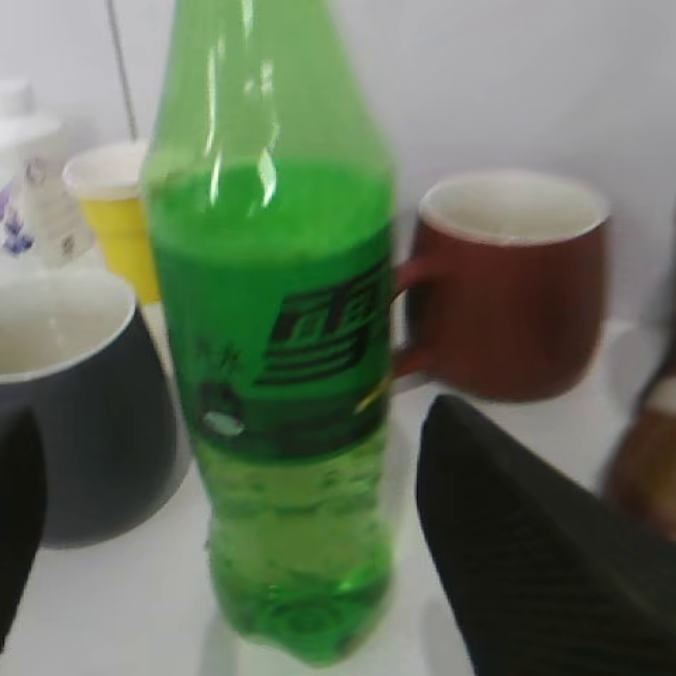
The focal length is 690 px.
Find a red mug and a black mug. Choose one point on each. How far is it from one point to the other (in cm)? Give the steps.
Red mug: pixel (502, 280), depth ≈ 30.4 cm
Black mug: pixel (55, 344), depth ≈ 29.1 cm
Gap in the image plane ≈ 19.4 cm
Depth gap = 30.4 − 29.1 = 1.3 cm
Distance = √(gap in the image plane² + depth gap²) = √(19.4² + 1.3²) = 19.4 cm
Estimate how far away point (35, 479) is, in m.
0.117
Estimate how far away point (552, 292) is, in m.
0.305
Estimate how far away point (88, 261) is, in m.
0.509
